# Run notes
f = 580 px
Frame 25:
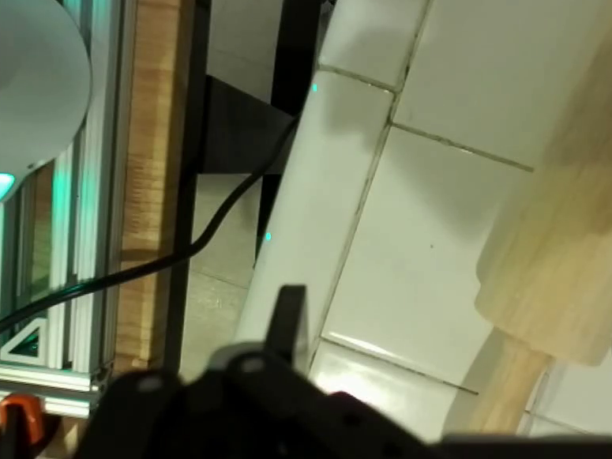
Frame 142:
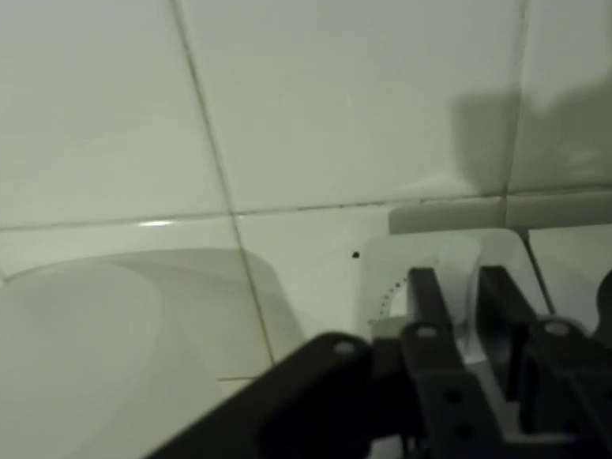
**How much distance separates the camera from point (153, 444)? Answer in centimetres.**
21.0

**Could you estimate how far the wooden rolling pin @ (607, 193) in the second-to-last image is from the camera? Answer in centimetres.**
20.2

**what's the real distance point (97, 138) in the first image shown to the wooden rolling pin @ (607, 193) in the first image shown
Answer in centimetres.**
32.7

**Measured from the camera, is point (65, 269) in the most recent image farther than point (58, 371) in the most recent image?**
Yes.

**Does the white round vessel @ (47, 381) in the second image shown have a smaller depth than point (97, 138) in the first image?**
Yes.

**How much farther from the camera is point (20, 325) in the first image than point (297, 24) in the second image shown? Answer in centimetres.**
26.1

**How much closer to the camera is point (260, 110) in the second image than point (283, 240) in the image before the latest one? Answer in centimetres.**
6.7

